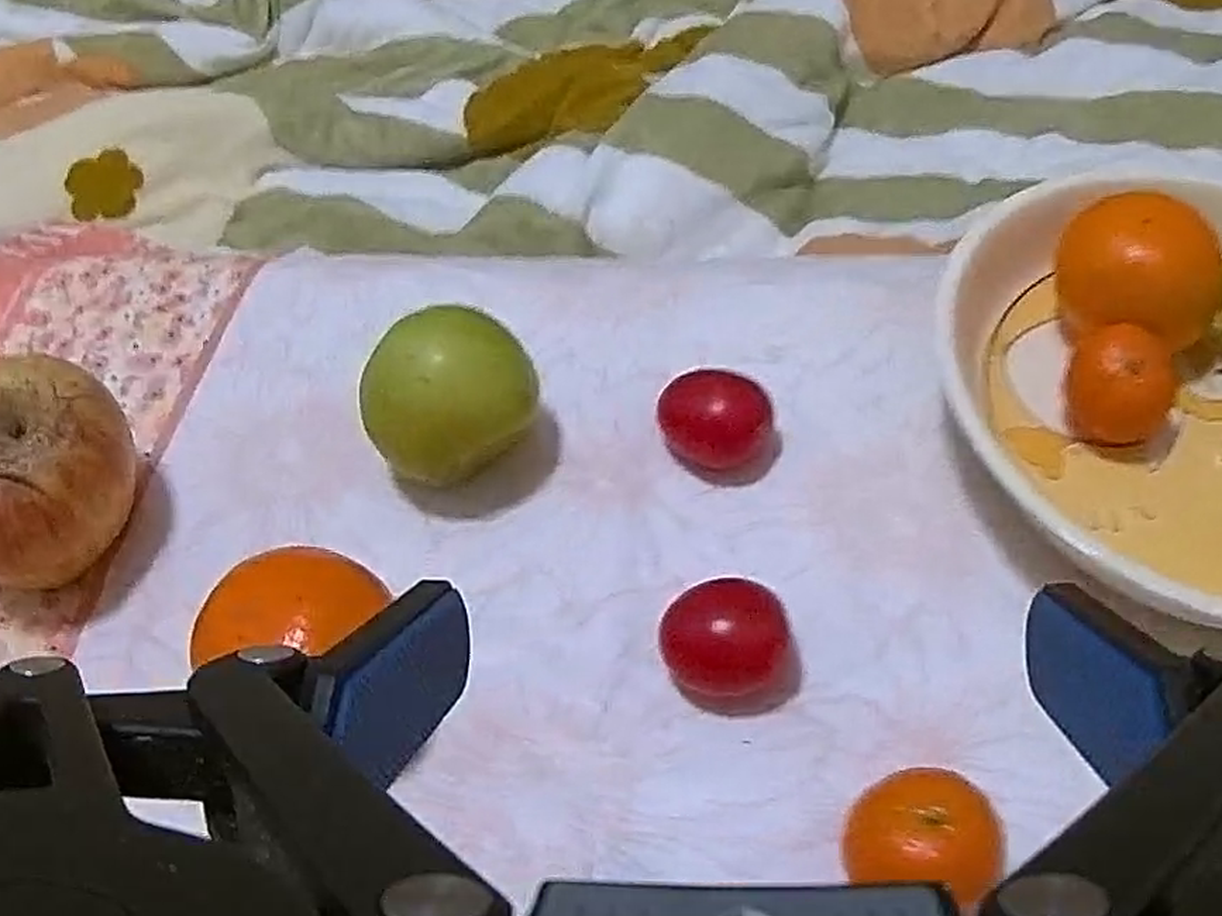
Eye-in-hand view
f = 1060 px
How wide should I open the fingers to get around the smaller red tomato at (713, 419) (cm)?
Answer:
3.4 cm.
I need the width of the green apple at (447, 388). Answer in cm.
Answer:
5.1 cm.
Estimate depth: the smaller red tomato at (713, 419). Answer in cm.
Answer:
31.1 cm.
